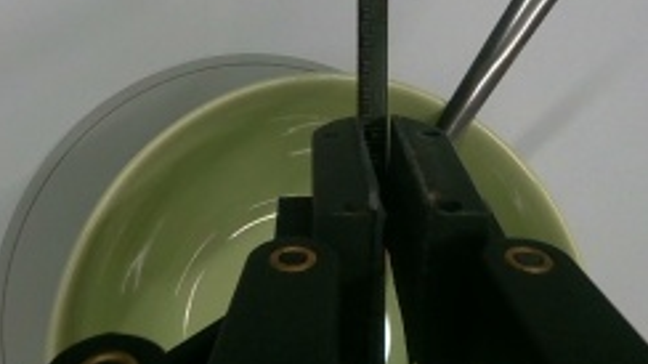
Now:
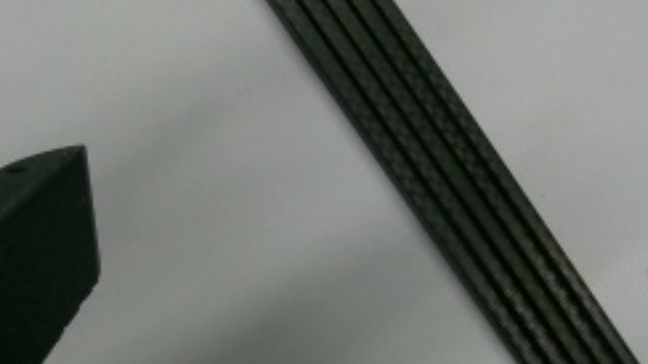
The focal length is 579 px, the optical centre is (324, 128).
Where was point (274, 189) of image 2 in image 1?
out of view
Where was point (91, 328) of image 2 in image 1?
out of view
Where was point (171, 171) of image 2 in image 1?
out of view
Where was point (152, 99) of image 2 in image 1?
out of view
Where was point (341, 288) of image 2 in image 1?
out of view
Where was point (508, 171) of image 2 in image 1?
out of view
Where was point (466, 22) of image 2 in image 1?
out of view
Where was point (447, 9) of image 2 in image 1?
out of view
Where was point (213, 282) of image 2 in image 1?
out of view
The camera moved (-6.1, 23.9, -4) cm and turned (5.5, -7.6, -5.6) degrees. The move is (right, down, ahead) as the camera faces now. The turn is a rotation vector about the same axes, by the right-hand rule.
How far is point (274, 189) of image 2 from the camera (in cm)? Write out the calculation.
Match in image 1: out of view, so can't triangulate
Estimated depth ≈ 15.3 cm
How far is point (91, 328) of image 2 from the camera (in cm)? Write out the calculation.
Match in image 1: out of view, so can't triangulate
Estimated depth ≈ 13.7 cm
